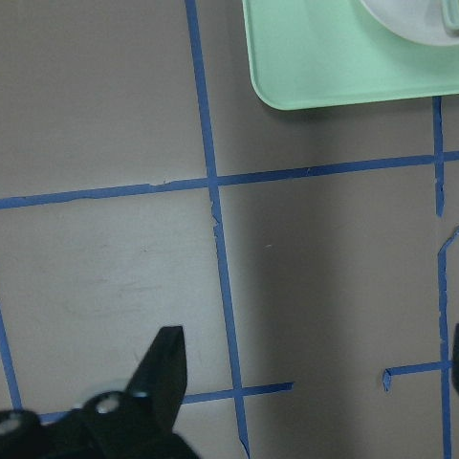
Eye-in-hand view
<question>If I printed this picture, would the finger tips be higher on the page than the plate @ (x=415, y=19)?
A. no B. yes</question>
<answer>A.</answer>
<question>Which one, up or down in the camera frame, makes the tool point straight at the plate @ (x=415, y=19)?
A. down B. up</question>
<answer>B.</answer>
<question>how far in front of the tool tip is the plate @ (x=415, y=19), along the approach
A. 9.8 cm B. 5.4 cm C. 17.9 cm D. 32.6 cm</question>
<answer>D.</answer>
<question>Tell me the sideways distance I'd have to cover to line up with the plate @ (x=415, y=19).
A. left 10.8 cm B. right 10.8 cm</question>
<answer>B.</answer>
